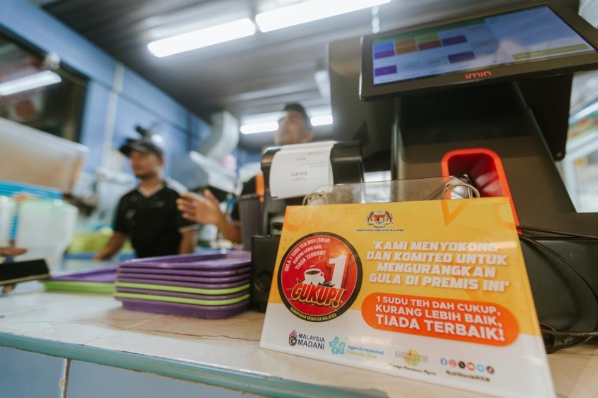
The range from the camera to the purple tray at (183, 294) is 57.6 centimetres.
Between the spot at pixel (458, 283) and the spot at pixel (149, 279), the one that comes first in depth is the spot at pixel (458, 283).
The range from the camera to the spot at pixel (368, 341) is 39.2 centimetres.
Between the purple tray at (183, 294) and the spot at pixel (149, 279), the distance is 8.8 centimetres.
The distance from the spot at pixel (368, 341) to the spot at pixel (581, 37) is 65.3 centimetres.
